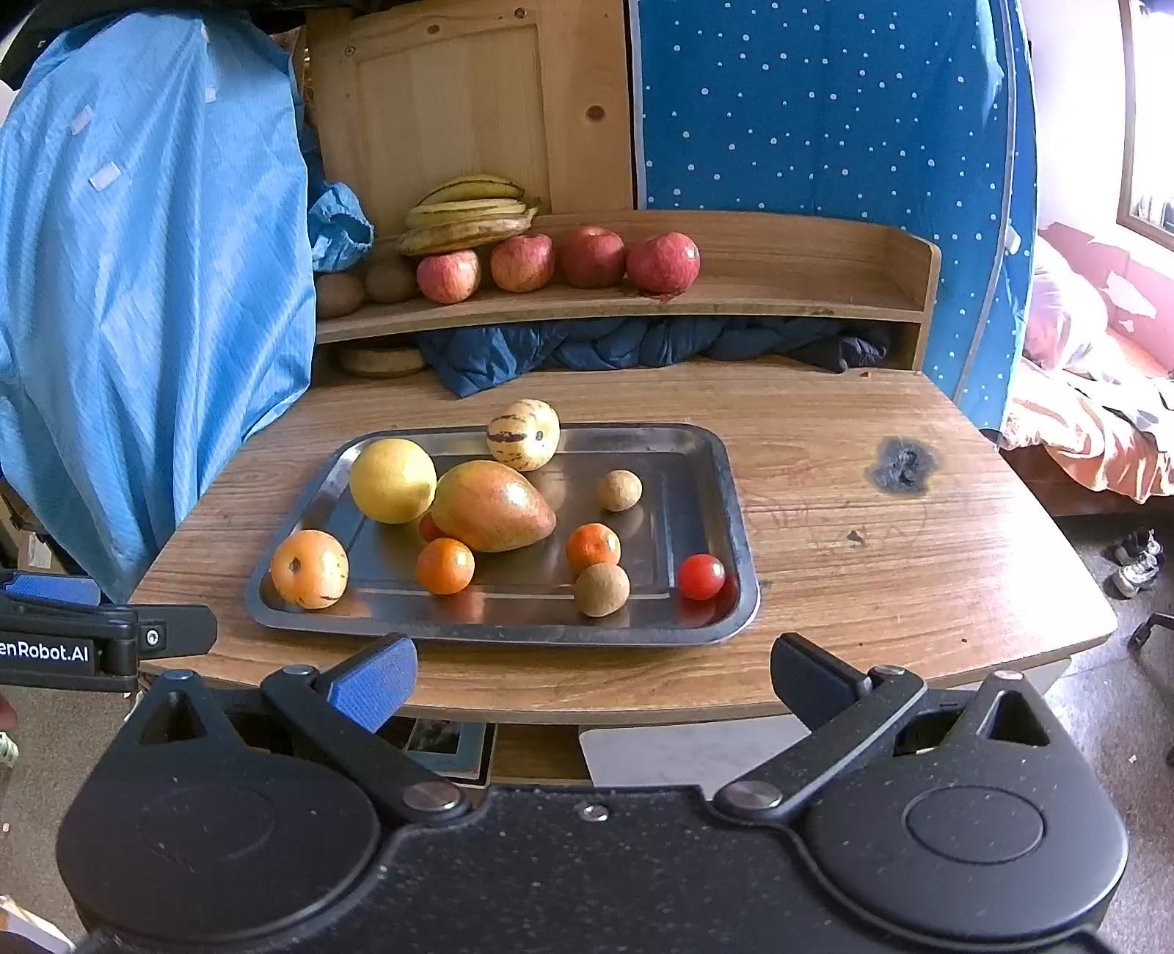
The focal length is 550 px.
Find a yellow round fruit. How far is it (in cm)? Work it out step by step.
Location: (393, 475)
Opposite edges: (392, 438), (392, 523)
Size in pixels = 523 − 438 = 85 px
Real size ≈ 5.4 cm
Depth = focal length × real size / size in pixels = 550 × 5.4 / 85 = 34.9 cm
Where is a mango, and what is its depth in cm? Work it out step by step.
Location: (486, 505)
Opposite edges: (439, 481), (546, 536)
Size in pixels = √((546 − 439)² + (536 − 481)²) = 120 px
Real size ≈ 6.9 cm
Depth = focal length × real size / size in pixels = 550 × 6.9 / 120 = 31.6 cm
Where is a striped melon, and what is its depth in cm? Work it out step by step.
Location: (523, 435)
Opposite edges: (503, 412), (549, 459)
Size in pixels = √((549 − 503)² + (459 − 412)²) = 66 px
Real size ≈ 4.5 cm
Depth = focal length × real size / size in pixels = 550 × 4.5 / 66 = 37.5 cm
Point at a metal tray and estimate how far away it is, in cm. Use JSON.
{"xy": [519, 597], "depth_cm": 29.5}
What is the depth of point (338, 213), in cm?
45.2
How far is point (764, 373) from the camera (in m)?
0.491
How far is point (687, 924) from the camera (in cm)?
3.7
